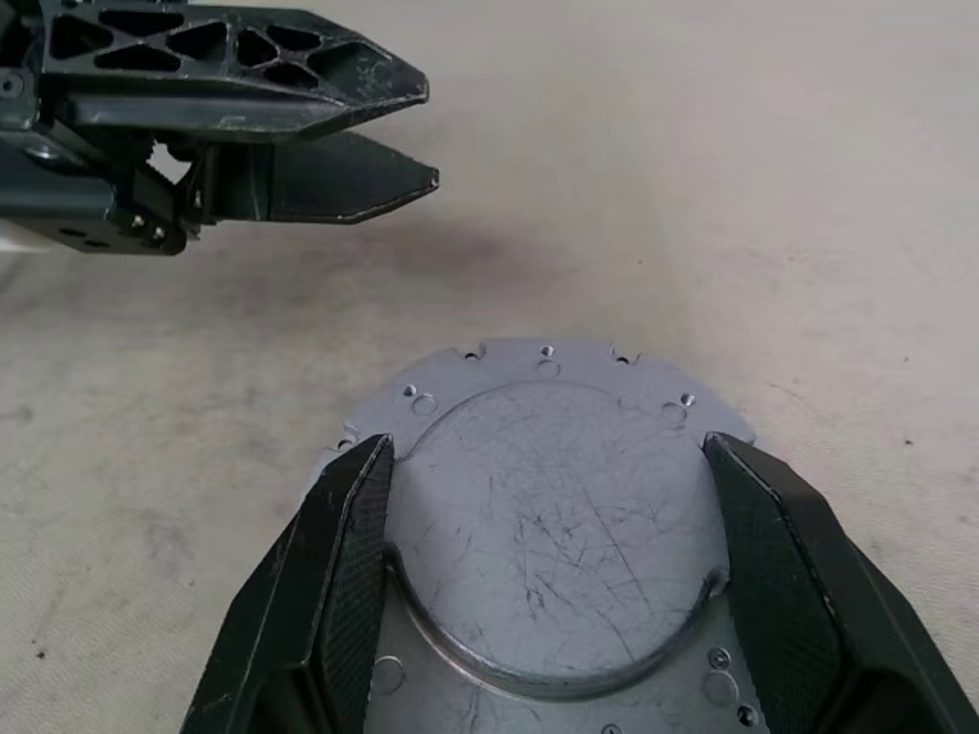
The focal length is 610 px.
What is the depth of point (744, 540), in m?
0.09
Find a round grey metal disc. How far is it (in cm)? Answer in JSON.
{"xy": [556, 528], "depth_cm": 9.6}
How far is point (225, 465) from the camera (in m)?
0.15
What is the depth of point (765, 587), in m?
0.08
